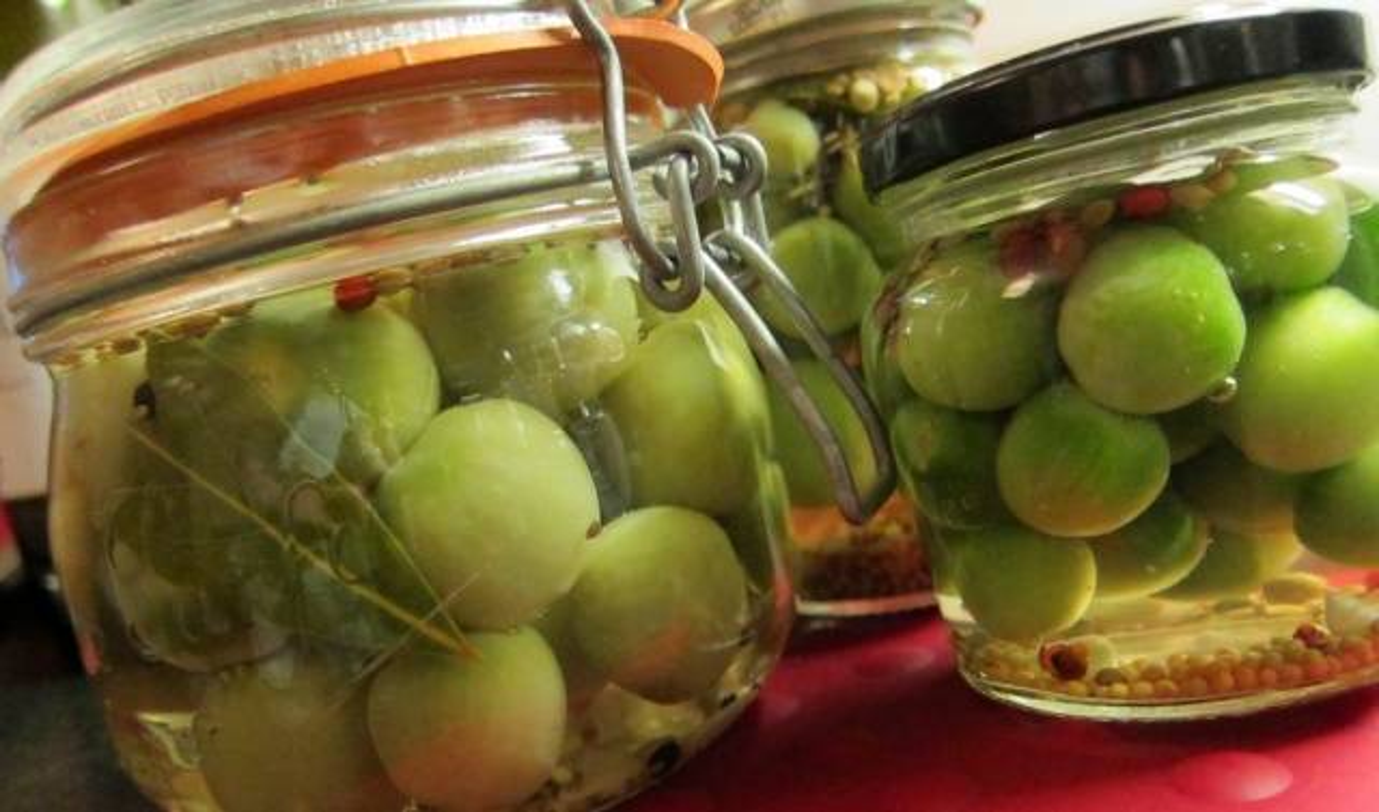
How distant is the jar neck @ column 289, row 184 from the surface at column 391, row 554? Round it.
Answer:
2 inches.
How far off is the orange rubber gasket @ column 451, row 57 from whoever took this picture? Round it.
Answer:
10 inches.
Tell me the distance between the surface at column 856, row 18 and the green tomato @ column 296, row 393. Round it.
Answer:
5 inches.
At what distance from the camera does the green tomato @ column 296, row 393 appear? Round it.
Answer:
10 inches.
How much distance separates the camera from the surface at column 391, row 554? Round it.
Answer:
10 inches.
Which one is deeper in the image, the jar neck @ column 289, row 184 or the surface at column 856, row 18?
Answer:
The surface at column 856, row 18.
